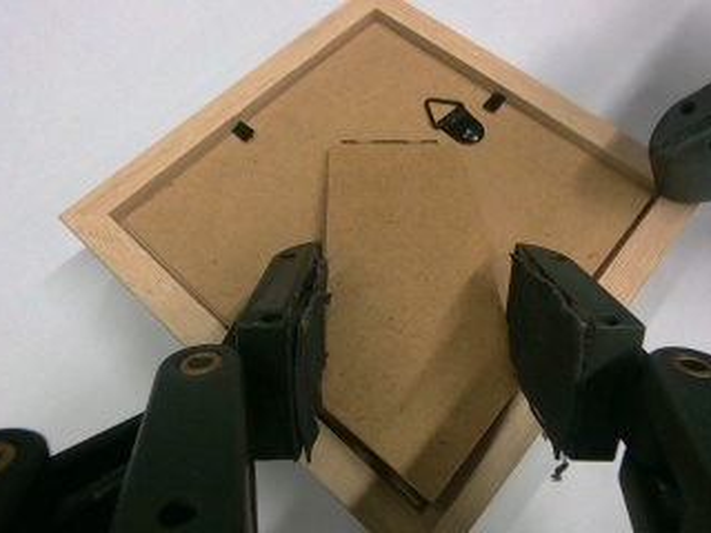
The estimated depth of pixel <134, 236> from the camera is 5 in.
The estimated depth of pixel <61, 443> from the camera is 5 in.
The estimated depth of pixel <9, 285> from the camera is 6 in.
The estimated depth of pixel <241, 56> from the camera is 7 in.
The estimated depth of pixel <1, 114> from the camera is 7 in.
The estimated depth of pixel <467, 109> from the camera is 6 in.
